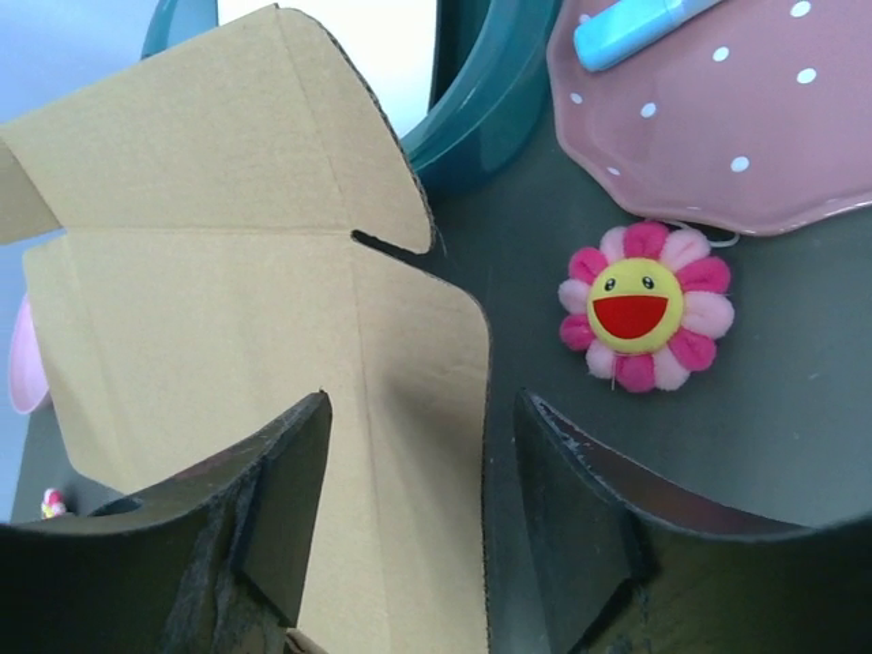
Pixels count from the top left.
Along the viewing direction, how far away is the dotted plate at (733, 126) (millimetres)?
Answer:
Roughly 215 mm.
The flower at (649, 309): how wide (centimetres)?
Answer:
Around 6.5 cm, I'd say.
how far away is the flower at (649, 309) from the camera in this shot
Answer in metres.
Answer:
Looks like 0.214 m.
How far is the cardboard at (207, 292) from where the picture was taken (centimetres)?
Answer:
About 22.3 cm.
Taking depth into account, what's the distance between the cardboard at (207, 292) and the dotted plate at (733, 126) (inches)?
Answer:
Roughly 8.9 in.
